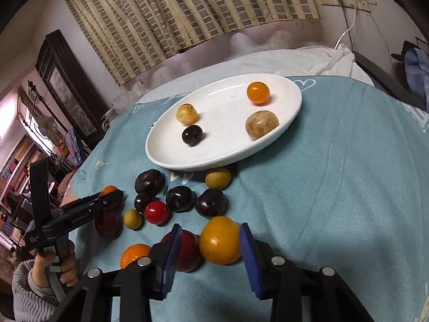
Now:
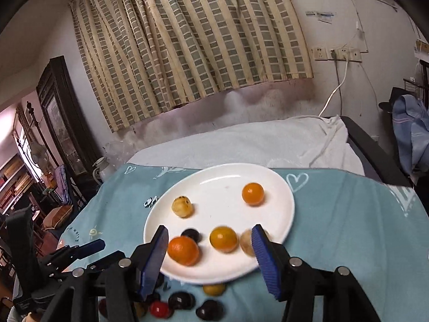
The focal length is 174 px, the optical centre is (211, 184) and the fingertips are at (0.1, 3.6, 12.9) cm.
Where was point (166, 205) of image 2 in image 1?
[171, 117]
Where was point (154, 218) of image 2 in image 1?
[158, 128]
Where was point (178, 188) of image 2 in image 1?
[183, 101]
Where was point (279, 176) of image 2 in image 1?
[285, 79]
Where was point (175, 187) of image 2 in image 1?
[180, 101]
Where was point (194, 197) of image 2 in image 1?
[199, 107]
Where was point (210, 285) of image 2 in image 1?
[213, 174]
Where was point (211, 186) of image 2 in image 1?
[216, 97]
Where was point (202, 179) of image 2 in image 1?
[208, 92]
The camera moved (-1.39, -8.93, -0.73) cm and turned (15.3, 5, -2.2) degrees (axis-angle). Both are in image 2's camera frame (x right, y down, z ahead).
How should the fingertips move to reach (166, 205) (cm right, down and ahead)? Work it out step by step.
Same point in image 1: (171, 117)
Lens distortion: too large to triangulate
Depth by eye ≈ 34.6 cm
Right of the camera ≈ -9.2 cm
Down from the camera ≈ 4.4 cm
From the fingertips = (right, down, depth) − fingertips = (-9.2, 4.4, 34.6) − (0.1, 3.6, 12.9) = (-9.3, 0.8, 21.7) cm
Between the fingers? no
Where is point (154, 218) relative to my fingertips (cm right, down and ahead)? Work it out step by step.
Same point in image 1: (158, 128)
Lens distortion: too large to triangulate
Depth by eye ≈ 31.7 cm
Right of the camera ≈ -10.9 cm
Down from the camera ≈ 6.5 cm
From the fingertips = (right, down, depth) − fingertips = (-10.9, 6.5, 31.7) − (0.1, 3.6, 12.9) = (-11.0, 2.9, 18.8) cm
Between the fingers? no
